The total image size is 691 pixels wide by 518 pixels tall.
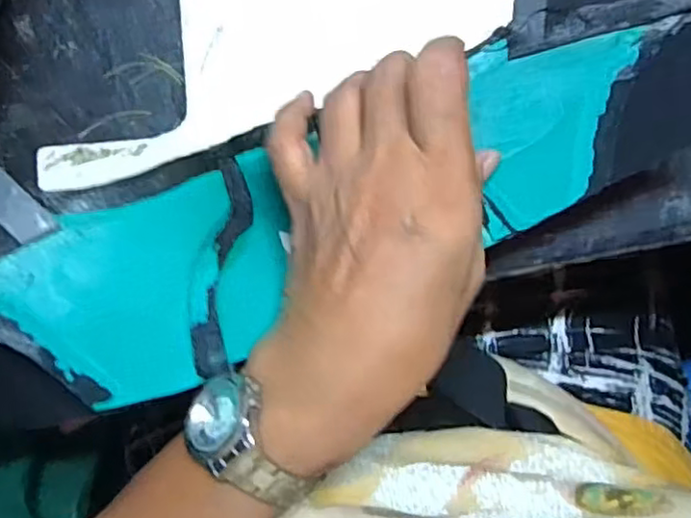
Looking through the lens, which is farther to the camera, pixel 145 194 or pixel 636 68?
pixel 636 68

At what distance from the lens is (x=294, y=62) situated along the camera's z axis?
309 mm

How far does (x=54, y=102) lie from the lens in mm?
324

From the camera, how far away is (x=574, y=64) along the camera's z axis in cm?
27.2

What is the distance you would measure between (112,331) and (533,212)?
0.590ft

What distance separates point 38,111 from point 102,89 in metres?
0.037

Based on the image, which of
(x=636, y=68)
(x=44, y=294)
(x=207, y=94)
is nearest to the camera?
(x=44, y=294)

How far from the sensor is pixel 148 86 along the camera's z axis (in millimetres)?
325

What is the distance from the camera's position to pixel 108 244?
221 mm

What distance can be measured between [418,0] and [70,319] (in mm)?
211

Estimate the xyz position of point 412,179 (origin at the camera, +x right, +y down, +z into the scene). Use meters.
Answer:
(0.021, -0.027, 0.225)

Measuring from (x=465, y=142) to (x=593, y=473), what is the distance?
0.447ft

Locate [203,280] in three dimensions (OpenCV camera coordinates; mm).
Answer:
(-56, 8, 239)

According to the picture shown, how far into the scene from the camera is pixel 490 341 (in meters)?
0.447

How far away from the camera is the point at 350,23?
30.7 centimetres

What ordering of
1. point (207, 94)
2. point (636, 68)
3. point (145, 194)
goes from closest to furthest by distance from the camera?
point (145, 194)
point (636, 68)
point (207, 94)

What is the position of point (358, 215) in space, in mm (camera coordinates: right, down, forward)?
(2, -15, 227)

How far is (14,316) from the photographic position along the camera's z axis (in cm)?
20.3

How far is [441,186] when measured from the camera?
22.5cm

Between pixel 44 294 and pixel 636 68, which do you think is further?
pixel 636 68

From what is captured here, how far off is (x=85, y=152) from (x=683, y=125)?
26.2 cm

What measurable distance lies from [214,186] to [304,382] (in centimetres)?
9.4
